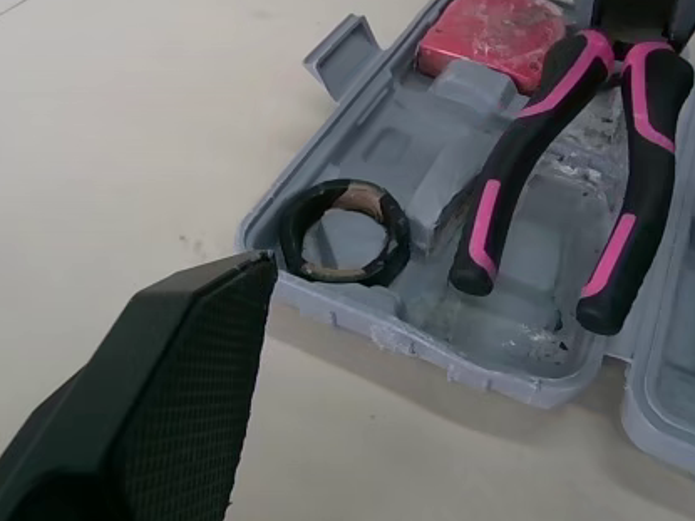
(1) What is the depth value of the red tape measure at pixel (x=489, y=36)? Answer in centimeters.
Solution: 29.2 centimeters
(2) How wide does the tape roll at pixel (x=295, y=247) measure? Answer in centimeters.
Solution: 4.2 centimeters
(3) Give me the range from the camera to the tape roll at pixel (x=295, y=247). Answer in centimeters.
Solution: 21.2 centimeters
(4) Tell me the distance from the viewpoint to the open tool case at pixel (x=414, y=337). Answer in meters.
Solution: 0.186 meters
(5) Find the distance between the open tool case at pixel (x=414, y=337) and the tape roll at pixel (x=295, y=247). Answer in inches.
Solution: 2.1 inches
